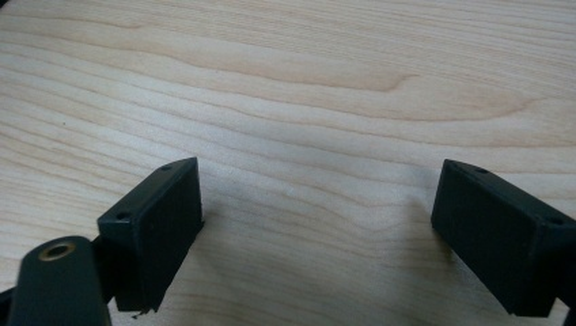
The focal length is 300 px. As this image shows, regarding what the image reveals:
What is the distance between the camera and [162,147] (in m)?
0.115

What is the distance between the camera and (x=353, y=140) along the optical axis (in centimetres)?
11.6

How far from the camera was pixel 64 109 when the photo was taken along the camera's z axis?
0.124m

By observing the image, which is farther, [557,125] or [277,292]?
[557,125]

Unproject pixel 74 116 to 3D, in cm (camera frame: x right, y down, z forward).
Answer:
(-8.9, -1.9, 12.2)

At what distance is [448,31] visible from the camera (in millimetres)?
145

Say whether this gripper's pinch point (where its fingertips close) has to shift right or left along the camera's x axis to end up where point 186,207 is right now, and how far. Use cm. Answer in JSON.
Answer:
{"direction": "left", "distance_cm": 3.6}

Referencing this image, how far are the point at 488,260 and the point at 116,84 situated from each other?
0.149 m

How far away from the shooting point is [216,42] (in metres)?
0.142

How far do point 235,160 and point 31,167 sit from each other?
78 mm

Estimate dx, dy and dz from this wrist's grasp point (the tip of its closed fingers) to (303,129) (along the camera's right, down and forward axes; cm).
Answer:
(-0.2, -2.0, 0.6)

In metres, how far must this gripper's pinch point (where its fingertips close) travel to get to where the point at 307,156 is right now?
0.009

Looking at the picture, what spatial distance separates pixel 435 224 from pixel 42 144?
150 millimetres

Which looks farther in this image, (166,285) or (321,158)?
(321,158)

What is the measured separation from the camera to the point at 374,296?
0.296ft

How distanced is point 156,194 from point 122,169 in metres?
0.054

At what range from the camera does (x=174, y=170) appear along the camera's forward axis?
0.080 meters

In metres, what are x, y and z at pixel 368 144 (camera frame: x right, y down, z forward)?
(0.032, -0.007, 0.116)

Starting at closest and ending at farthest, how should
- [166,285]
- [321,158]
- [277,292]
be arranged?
[166,285]
[277,292]
[321,158]

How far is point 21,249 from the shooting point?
0.319 feet

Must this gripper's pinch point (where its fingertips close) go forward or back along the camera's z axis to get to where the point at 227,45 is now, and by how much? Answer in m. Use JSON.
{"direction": "forward", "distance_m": 0.029}

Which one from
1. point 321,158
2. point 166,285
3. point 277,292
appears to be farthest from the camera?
point 321,158

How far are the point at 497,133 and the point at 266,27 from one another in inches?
4.48

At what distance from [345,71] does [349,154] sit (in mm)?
43

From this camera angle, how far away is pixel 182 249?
78mm

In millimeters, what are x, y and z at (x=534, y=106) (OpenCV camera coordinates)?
(104, -24, 124)
